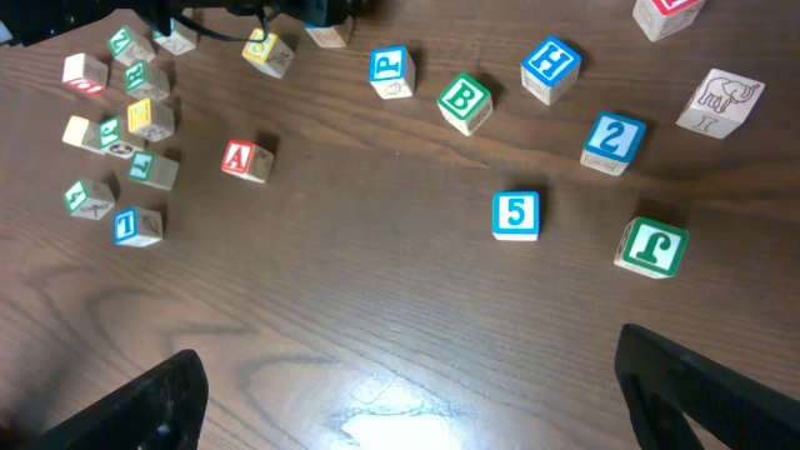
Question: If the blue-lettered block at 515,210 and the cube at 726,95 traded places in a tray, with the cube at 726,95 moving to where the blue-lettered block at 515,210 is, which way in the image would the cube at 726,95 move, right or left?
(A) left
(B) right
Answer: A

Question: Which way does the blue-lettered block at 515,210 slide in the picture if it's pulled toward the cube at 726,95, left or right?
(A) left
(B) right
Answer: B

